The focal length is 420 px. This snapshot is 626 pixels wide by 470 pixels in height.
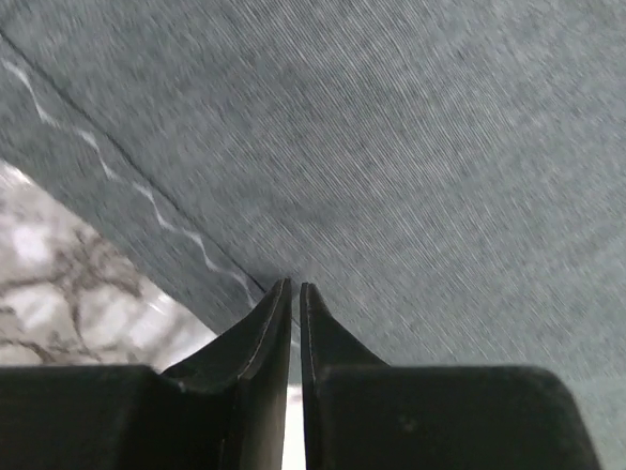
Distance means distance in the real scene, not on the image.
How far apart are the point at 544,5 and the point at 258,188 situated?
0.118m

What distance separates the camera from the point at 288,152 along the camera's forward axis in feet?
0.472

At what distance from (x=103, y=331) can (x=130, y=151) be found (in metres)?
0.069

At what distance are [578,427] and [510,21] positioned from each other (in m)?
0.151

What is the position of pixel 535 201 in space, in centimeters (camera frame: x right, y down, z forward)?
(9.7, -1.4, 18.2)

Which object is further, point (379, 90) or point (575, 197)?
point (575, 197)

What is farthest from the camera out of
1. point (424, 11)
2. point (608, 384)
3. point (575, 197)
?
point (608, 384)

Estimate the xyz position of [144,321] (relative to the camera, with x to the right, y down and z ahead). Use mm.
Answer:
(-64, 33, 157)

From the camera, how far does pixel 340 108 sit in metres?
0.142

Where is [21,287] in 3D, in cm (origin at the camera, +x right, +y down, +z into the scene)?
(-9.8, 1.8, 13.9)

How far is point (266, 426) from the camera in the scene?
7.8 centimetres

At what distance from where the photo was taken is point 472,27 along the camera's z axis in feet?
0.465

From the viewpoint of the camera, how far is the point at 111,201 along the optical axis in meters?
0.135

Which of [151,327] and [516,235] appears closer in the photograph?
[151,327]

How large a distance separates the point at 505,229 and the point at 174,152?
141 millimetres

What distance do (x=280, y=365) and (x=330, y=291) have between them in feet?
0.235

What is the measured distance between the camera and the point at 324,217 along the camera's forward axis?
0.158 meters

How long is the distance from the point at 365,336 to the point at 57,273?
0.126 m

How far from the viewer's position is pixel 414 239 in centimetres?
17.4

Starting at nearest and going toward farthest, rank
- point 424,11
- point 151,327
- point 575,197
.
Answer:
point 424,11, point 151,327, point 575,197

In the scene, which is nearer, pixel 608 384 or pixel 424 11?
pixel 424 11

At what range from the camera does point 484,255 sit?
0.188 m

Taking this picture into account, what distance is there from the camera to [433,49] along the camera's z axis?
14.2cm
